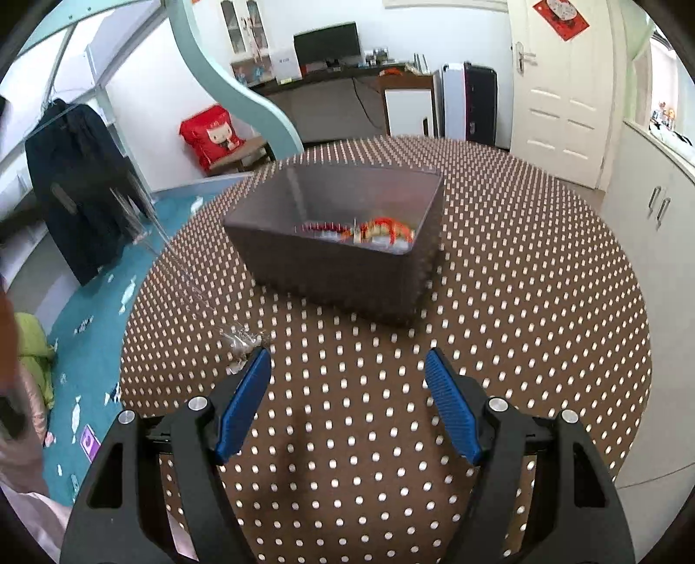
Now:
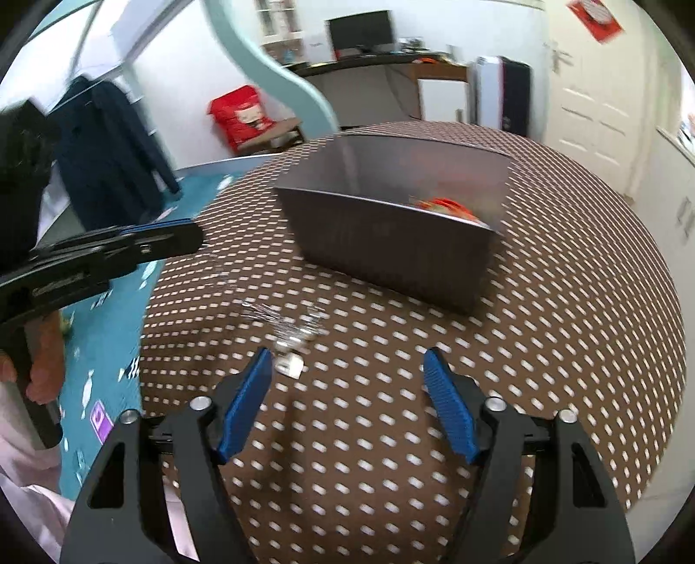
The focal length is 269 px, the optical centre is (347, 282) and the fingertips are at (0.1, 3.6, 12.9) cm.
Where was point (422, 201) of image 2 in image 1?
[364, 222]
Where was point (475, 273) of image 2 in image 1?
[403, 291]
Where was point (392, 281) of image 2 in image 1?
[335, 300]
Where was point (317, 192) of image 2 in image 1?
[256, 228]
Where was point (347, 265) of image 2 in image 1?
[294, 288]
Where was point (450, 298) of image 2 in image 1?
[387, 314]
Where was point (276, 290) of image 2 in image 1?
[238, 313]
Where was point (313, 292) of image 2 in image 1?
[268, 313]
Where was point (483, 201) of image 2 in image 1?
[419, 220]
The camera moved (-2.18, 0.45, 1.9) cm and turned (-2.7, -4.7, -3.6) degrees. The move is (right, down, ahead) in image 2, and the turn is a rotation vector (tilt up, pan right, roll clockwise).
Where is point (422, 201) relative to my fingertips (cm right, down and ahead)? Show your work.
Same point in image 1: (364, 222)
Lens distortion: too large to triangulate
Estimated depth ≈ 21.7 cm
Right of the camera ≈ 6.5 cm
Down from the camera ≈ -7.0 cm
From the fingertips = (right, down, depth) - fingertips = (6.5, -7.0, 21.7) - (0.1, 3.6, 12.9) = (6.4, -10.6, 8.8) cm
Between the fingers? no
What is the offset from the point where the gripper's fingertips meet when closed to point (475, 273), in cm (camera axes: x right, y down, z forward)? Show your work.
Same point in image 1: (403, 291)
Lens distortion: too large to triangulate
Estimated depth ≈ 12.4 cm
Right of the camera ≈ 6.4 cm
Down from the camera ≈ -0.5 cm
From the fingertips = (right, down, depth) - fingertips = (6.4, -0.5, 12.4) - (0.1, 3.6, 12.9) = (6.3, -4.1, -0.5) cm
Between the fingers? no
